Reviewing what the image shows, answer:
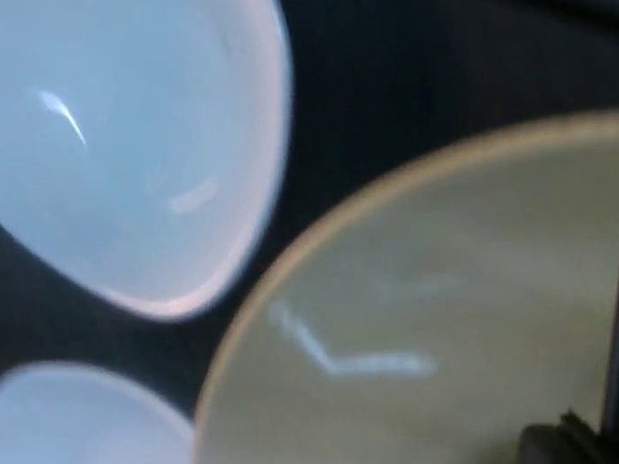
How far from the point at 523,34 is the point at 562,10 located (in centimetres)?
1.2

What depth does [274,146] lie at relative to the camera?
26.5 cm

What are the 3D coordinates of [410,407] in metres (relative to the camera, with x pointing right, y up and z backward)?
(0.029, -0.051, -0.231)

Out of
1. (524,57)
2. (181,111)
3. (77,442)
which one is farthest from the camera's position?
(77,442)

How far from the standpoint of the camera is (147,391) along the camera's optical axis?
0.32 metres

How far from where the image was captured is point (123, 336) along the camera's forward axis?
320mm

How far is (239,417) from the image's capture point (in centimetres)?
22.2

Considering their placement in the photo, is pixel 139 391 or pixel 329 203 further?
pixel 139 391

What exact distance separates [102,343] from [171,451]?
0.173 ft

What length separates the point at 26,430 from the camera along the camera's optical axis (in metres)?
0.34

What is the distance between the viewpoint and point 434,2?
236 mm

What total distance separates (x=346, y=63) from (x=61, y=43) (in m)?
0.11

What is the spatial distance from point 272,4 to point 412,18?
44 millimetres

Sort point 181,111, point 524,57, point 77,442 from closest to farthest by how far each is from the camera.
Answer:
point 524,57, point 181,111, point 77,442

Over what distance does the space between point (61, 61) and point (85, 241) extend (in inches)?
2.61

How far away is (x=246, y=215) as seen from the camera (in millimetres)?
273

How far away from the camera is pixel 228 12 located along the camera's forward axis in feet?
0.86

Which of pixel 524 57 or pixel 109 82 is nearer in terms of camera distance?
pixel 524 57

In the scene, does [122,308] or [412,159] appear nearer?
[412,159]

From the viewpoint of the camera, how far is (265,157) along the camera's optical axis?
0.27 meters

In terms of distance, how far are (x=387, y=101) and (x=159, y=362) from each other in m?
0.14

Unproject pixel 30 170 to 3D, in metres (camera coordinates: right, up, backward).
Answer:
(-0.107, 0.023, -0.311)

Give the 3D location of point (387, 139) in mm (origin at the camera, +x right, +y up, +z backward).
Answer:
(24, 28, -251)
